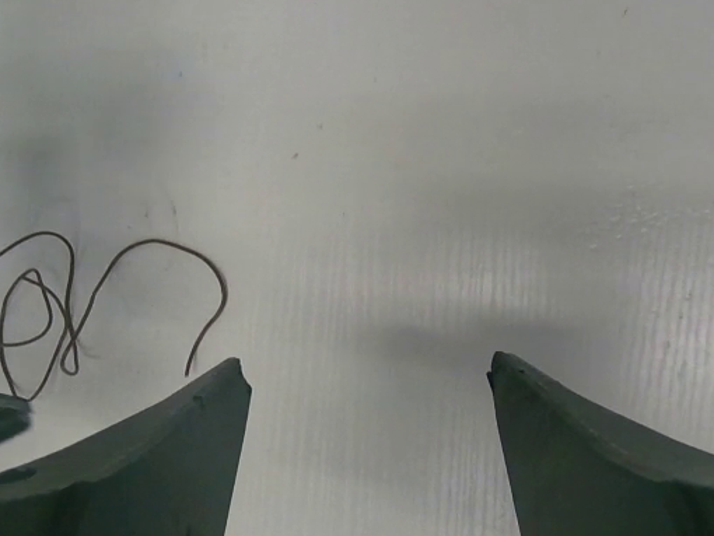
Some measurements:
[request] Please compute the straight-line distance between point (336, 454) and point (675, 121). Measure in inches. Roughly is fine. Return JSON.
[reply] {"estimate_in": 8}
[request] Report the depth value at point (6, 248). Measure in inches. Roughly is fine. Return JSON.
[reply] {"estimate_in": 12}
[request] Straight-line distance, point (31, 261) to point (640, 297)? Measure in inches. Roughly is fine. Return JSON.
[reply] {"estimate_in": 12}
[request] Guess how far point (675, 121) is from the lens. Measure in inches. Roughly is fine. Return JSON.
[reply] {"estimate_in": 8}
